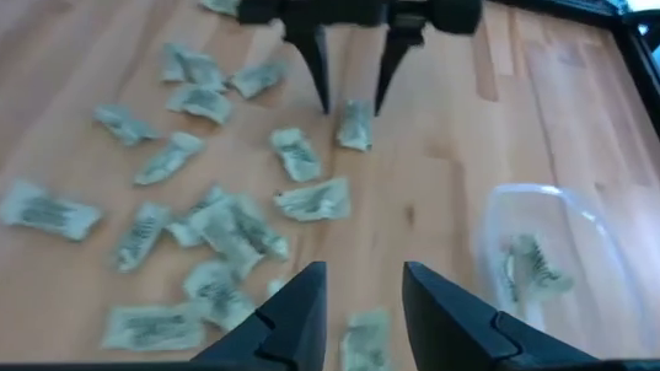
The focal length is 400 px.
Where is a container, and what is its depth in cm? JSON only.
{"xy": [565, 289], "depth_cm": 30.1}
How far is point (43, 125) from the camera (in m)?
0.309
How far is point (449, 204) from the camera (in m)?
0.335
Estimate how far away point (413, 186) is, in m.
0.339
